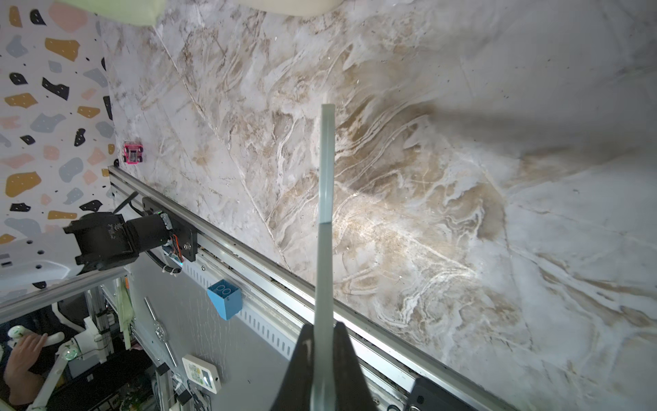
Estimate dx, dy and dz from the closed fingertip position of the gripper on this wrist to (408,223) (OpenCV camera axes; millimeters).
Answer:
(83, -33, 128)

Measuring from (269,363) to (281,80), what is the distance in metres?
0.41

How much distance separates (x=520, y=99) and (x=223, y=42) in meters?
0.33

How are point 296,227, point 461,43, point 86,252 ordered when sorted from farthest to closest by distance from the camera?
point 86,252 > point 296,227 > point 461,43

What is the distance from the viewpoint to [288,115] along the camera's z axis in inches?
10.75

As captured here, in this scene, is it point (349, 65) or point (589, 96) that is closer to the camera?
point (589, 96)

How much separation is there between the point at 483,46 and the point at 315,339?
0.695 feet

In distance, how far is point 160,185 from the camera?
1.592 ft

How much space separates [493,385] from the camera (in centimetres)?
20.9

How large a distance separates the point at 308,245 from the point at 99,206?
69.6cm

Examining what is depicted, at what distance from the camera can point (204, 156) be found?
14.94 inches

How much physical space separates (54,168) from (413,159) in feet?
2.63

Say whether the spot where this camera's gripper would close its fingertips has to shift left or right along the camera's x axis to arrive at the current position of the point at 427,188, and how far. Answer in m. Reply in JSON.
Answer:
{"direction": "right", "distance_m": 0.095}

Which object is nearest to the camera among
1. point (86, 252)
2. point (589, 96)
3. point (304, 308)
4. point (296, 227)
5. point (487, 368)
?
point (589, 96)

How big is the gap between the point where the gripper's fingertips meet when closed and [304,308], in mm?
245

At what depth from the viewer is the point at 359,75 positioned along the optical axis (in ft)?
0.72

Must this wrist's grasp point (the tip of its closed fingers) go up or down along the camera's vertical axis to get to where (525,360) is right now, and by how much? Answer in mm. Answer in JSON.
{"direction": "down", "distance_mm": 71}

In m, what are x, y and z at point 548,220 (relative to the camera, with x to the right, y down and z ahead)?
(0.163, 0.011, 0.167)

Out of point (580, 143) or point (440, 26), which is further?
point (440, 26)

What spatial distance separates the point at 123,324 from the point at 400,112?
1022 millimetres

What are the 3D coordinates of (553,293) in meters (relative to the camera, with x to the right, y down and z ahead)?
(0.174, 0.063, 0.174)

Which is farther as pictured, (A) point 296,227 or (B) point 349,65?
(A) point 296,227

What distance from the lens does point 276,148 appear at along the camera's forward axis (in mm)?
293

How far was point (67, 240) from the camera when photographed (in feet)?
1.14

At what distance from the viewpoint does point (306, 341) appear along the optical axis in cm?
8.0

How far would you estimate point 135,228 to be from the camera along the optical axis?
0.42 meters

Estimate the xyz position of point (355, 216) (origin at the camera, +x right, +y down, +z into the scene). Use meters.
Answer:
(0.035, 0.013, 0.252)
